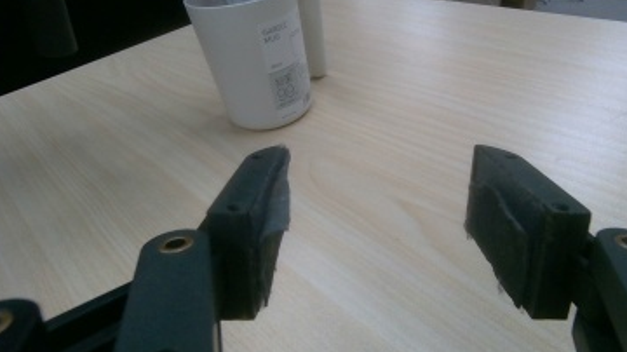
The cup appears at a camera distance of 248 millimeters.
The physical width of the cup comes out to 68 millimeters.
